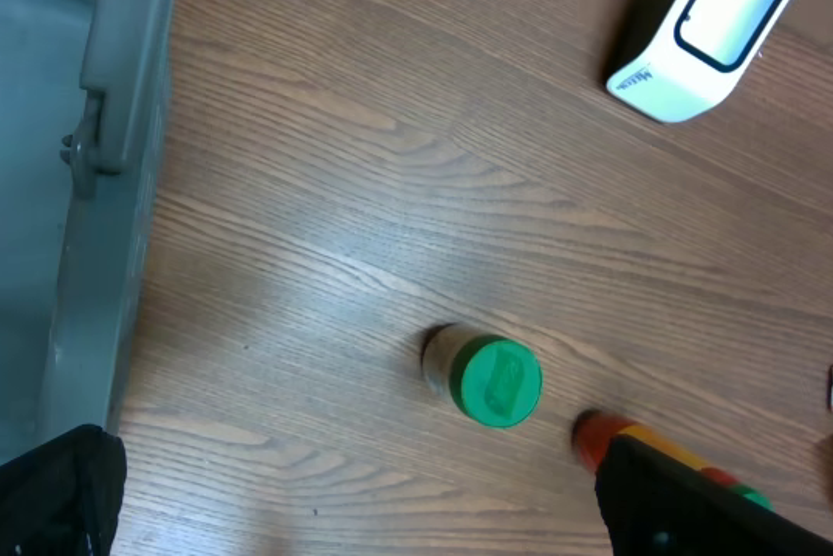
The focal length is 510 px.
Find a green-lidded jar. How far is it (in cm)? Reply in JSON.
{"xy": [483, 375], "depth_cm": 36.1}
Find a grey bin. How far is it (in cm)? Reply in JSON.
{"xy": [5, 229], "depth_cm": 35.9}
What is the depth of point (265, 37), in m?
0.40
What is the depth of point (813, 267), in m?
0.53
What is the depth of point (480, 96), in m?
0.44
